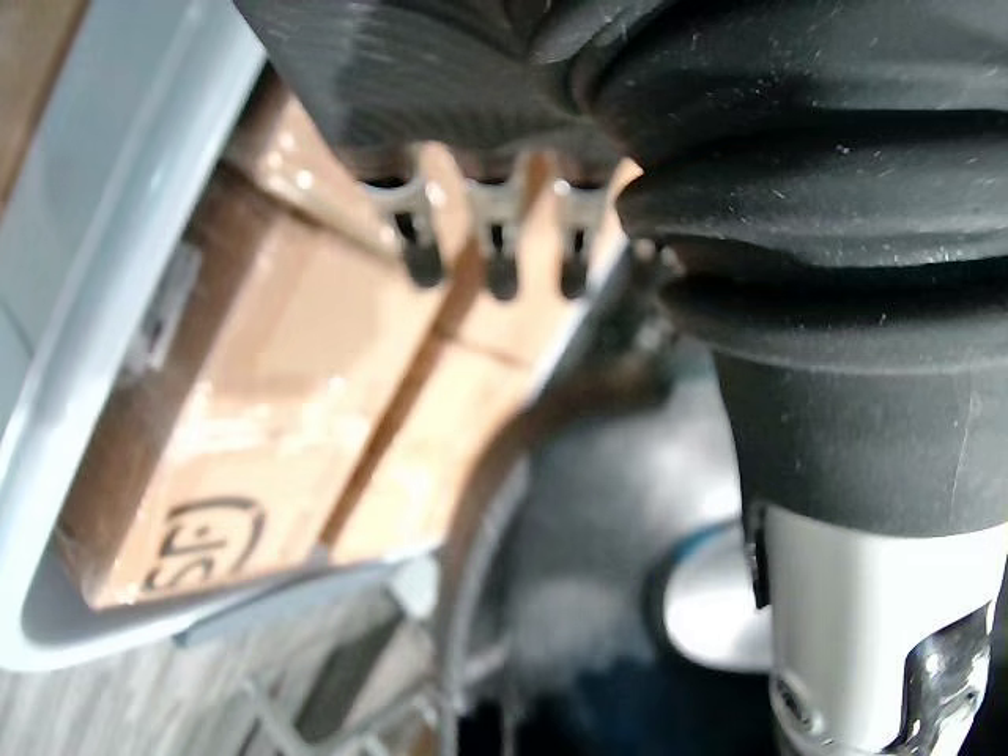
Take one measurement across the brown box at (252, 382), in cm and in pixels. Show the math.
Real size ≈ 26.1 cm
Opposite edges: (136, 601), (332, 234)
Apparent size = √((332 - 136)² + (601 - 234)²) = 416 px
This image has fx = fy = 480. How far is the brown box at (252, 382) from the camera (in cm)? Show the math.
Distance from the camera = focal length · real size / apparent size = 480 · 26.1 / 416 = 30.1 cm
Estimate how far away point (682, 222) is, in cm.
6.2
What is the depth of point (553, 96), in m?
0.072
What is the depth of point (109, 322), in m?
0.228
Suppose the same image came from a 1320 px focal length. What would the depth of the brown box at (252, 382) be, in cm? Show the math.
Distance from the camera = focal length · real size / apparent size = 1320 · 26.1 / 416 = 82.8 cm
